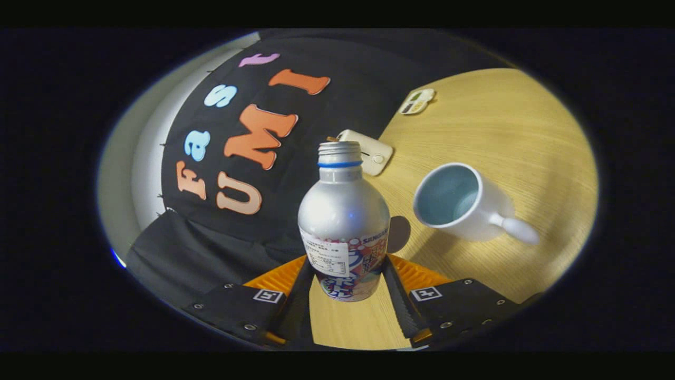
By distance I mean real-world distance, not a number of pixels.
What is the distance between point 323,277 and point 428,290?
0.260ft

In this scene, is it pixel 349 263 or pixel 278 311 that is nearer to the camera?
pixel 278 311

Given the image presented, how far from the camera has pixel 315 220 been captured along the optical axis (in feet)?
0.33

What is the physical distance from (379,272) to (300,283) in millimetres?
69

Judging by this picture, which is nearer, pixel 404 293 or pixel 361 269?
pixel 404 293

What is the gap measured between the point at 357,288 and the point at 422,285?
5.6 centimetres

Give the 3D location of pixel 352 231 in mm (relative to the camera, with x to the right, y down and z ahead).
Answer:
(6, 23, 96)

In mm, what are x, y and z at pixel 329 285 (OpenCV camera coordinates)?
(-9, 81, 121)

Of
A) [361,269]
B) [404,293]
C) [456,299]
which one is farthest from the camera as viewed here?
[361,269]

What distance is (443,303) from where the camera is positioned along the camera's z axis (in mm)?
55

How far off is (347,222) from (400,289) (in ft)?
0.18

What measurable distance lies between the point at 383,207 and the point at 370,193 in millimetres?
14

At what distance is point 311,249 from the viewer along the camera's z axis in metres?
0.11

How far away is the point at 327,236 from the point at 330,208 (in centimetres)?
1.9

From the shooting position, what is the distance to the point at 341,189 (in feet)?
0.33

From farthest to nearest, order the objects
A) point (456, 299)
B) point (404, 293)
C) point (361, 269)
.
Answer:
1. point (361, 269)
2. point (404, 293)
3. point (456, 299)

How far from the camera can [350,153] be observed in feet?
0.32

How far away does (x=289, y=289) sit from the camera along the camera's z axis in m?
0.09

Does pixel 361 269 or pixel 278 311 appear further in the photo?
pixel 361 269

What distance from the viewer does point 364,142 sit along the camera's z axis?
1.332ft

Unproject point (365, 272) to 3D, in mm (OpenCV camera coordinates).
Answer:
(17, 62, 112)

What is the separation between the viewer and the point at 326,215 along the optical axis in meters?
0.10

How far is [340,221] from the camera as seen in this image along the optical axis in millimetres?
95
